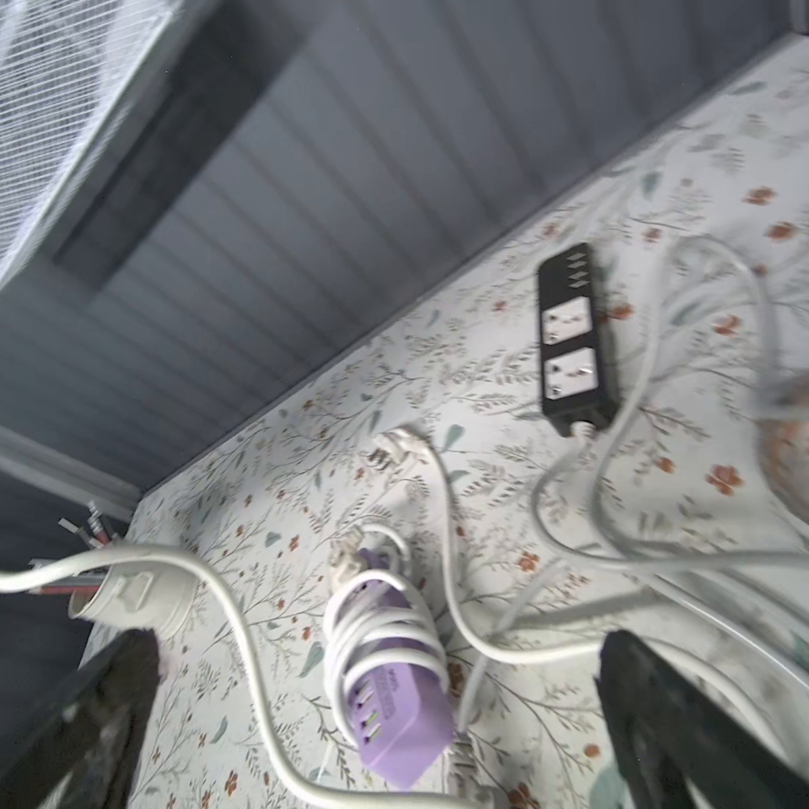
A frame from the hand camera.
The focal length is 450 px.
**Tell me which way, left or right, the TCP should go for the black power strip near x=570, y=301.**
Right.

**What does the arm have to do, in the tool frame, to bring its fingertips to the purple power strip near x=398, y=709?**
0.8 cm to the right, 17.2 cm down, 9.2 cm forward.

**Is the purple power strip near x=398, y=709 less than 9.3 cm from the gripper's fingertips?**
No.

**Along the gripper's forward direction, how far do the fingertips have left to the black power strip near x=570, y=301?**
30.1 cm.

